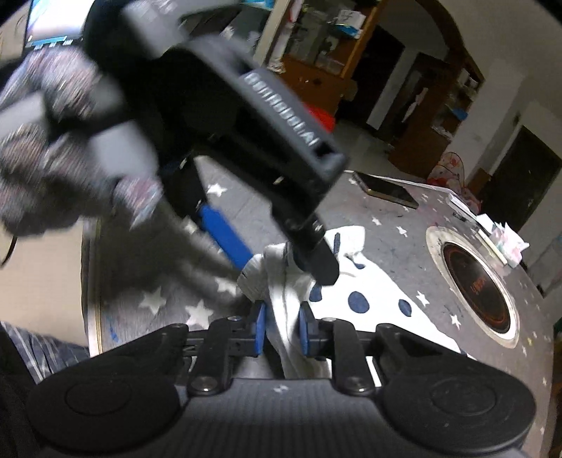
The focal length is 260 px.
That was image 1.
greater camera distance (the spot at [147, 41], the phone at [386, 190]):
phone at [386, 190]
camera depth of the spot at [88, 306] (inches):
5.8
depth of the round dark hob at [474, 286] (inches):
15.7
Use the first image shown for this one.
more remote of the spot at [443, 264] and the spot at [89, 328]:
spot at [443, 264]
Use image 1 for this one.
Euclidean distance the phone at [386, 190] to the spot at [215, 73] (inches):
19.4
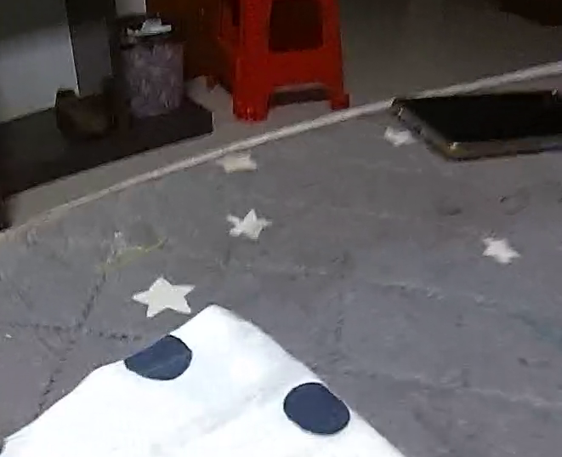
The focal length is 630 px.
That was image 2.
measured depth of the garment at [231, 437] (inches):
6.2
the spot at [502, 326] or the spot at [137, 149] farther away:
spot at [137, 149]
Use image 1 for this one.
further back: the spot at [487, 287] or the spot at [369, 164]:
spot at [369, 164]
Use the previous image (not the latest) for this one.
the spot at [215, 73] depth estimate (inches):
2.8
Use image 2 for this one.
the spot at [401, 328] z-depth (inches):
9.9
